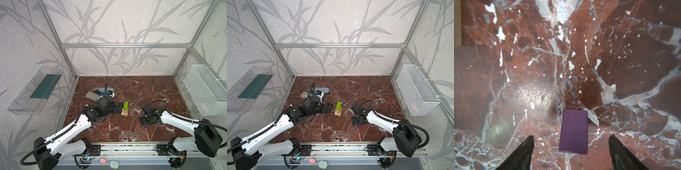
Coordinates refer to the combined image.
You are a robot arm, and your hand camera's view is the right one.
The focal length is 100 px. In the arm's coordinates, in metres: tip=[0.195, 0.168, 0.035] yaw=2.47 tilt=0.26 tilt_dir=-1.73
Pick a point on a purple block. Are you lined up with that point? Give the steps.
Purple block: pixel (574, 127)
Spot straight below the gripper: (569, 137)
Gap right in the picture ≈ 0.004 m
Gap up in the picture ≈ 0.006 m
Picture right, in the arm's axes = (cos(yaw), sin(yaw)) = (cos(2.47), sin(2.47)) = (-0.783, 0.622)
Picture up, in the arm's axes = (-sin(yaw), cos(yaw)) = (-0.622, -0.783)
Move = gap right × picture right + gap up × picture up = 0.004 × (-0.783, 0.622) + 0.006 × (-0.622, -0.783) = (-0.007, -0.002) m
Goal = tip + move = (0.195, 0.168) + (-0.007, -0.002) = (0.188, 0.166) m
Length of the move = √((-0.007)² + (-0.002)²) = 0.007 m
Lined up (within 0.02 m)? 0.007 < 0.02, so yes
